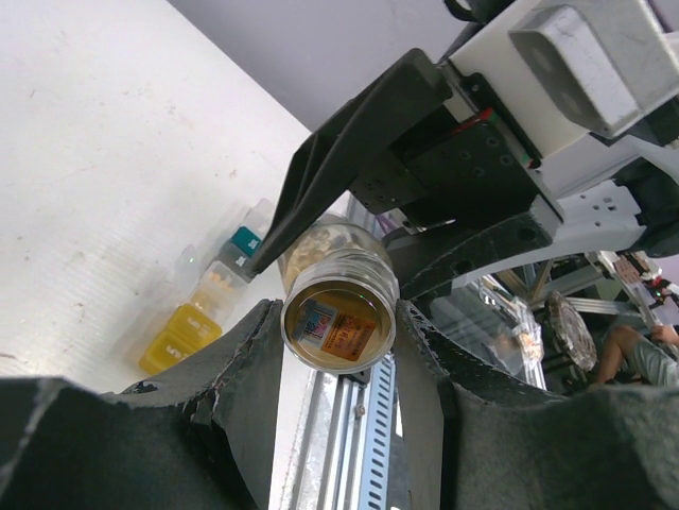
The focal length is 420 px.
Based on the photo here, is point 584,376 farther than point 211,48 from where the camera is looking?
Yes

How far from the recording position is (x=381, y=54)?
606 mm

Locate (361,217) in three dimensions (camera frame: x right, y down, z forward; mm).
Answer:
(33, -64, 639)

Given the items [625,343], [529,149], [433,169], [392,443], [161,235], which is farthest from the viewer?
[625,343]

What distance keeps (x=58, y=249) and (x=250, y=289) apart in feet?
0.559

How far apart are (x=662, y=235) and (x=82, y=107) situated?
568 mm

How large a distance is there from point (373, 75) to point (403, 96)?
52.0 centimetres

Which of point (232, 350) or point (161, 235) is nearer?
point (232, 350)

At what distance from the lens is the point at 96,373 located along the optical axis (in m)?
0.291

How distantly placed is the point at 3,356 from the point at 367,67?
0.563 meters

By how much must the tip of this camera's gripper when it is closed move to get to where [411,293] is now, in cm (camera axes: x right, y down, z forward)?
(3.5, -0.1, 5.5)

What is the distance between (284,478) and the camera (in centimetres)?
9.2

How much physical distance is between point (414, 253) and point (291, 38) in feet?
1.686

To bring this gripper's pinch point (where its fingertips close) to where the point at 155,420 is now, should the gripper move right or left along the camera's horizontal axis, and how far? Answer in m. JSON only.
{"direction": "left", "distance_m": 0.017}

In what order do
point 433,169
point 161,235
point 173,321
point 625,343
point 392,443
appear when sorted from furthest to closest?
point 625,343 → point 161,235 → point 173,321 → point 433,169 → point 392,443

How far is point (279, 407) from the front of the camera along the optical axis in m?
0.084

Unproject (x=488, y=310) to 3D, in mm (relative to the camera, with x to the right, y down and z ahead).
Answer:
(297, 103, 829)

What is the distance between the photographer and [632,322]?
2.564 meters

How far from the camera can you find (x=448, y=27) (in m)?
0.570

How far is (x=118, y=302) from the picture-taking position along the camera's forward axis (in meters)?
0.324

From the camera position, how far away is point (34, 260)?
296mm

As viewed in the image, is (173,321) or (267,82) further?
(267,82)

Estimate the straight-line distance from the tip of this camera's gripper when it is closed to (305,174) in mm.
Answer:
85

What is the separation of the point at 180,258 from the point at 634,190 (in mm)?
452

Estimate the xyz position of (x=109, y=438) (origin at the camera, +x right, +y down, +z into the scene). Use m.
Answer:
(-0.018, 0.014, 0.032)

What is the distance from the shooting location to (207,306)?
37.4 centimetres

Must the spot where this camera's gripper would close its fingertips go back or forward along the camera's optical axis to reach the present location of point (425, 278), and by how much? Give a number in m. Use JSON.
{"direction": "forward", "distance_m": 0.052}
